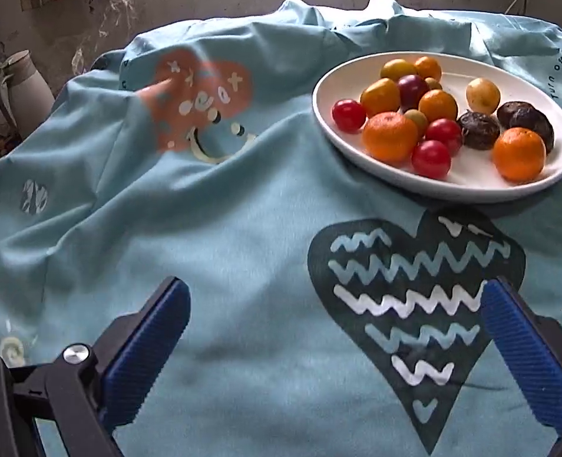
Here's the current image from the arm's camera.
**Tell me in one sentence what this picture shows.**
A white plate of assorted small fruits sits on a rumpled blue cloth with printed designs, with two gripper fingers at the lower edges of the view.

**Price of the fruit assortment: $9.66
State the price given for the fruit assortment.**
The fruit assortment is priced at $9.66.

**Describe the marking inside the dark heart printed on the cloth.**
The heart is filled with white and light blue zigzag lines.

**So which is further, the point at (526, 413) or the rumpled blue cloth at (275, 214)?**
the rumpled blue cloth at (275, 214)

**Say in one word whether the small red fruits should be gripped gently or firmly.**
Gently

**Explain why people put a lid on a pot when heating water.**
A lid traps heat and steam, so the water heats up faster and uses less energy.

